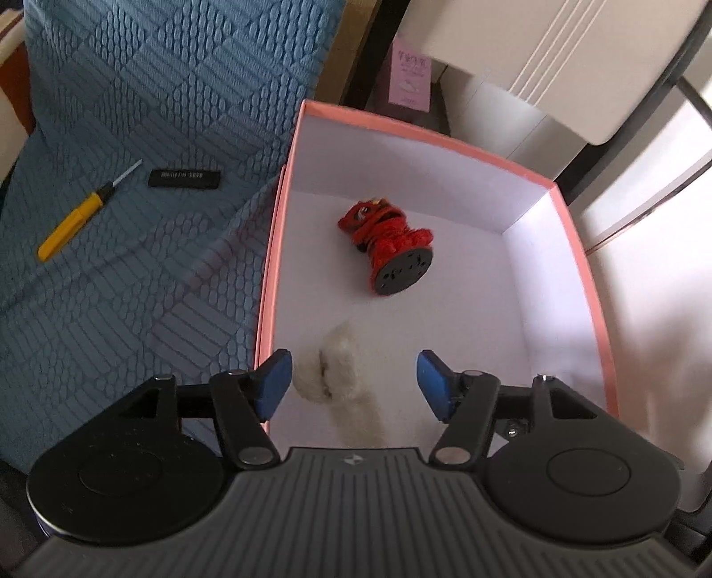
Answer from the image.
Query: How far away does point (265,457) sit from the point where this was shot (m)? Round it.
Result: 0.06 m.
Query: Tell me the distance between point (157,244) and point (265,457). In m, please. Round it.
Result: 0.26 m.
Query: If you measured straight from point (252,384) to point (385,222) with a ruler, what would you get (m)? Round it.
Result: 0.20 m.
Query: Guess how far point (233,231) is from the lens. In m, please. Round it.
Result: 0.28 m.
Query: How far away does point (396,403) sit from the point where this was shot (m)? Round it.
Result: 0.27 m.
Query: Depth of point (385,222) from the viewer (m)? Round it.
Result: 0.27 m.
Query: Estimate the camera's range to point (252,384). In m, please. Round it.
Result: 0.09 m.
